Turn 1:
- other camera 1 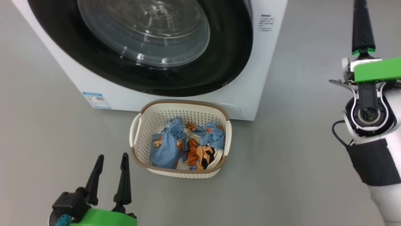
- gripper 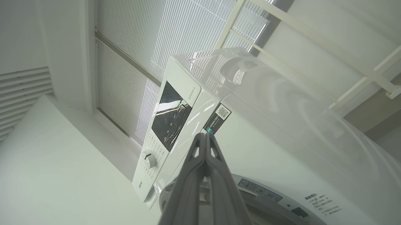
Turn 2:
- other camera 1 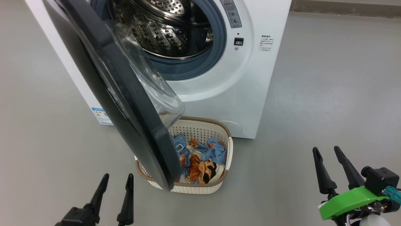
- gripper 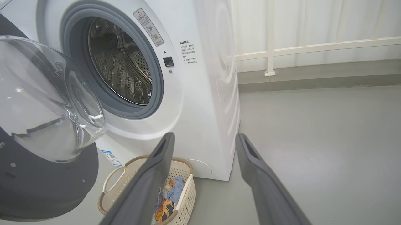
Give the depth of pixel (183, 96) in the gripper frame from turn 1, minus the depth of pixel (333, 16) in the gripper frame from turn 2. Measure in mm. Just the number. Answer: -594
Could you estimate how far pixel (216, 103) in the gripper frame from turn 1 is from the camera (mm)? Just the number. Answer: 251
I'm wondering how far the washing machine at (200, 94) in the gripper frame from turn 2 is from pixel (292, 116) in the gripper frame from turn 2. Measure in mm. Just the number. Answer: 680
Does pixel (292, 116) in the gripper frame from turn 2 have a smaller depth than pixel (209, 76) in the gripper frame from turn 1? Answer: No
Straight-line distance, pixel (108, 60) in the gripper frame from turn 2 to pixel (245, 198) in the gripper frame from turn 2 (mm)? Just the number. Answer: 833
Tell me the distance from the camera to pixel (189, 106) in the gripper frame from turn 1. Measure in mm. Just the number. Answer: 291
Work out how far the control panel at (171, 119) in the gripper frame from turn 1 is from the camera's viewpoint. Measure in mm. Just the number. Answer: 344
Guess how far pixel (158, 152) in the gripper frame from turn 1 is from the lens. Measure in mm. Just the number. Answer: 432
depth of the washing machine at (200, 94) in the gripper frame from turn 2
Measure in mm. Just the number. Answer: 380
